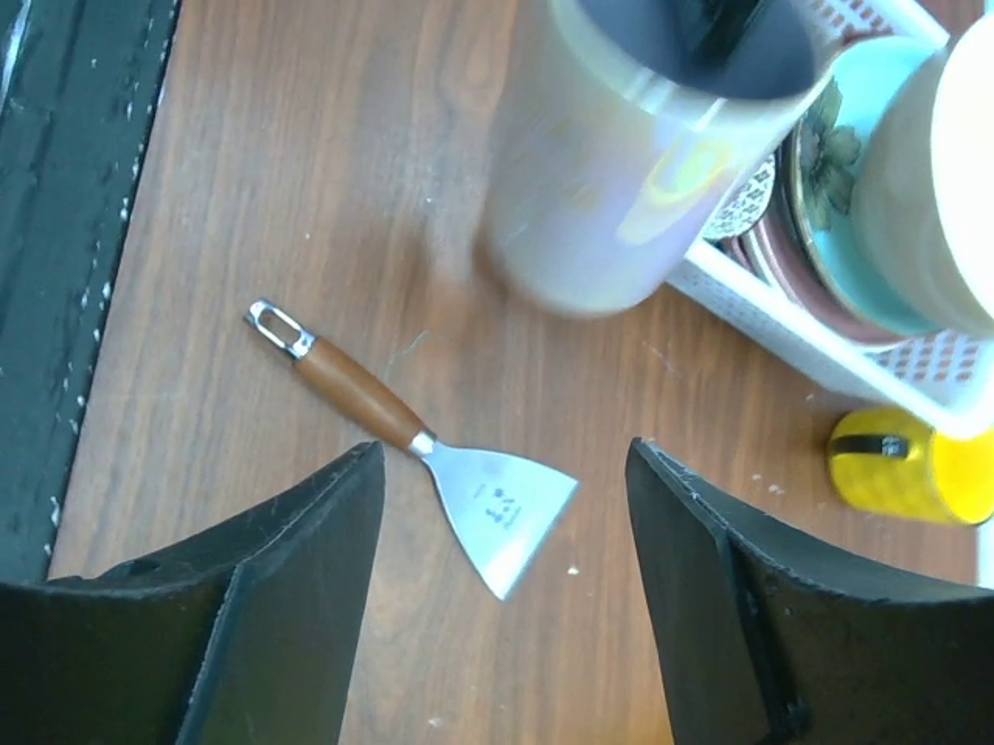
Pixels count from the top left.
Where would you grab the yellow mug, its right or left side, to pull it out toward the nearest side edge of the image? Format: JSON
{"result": "right"}
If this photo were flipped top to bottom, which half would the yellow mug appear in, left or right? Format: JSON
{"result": "right"}
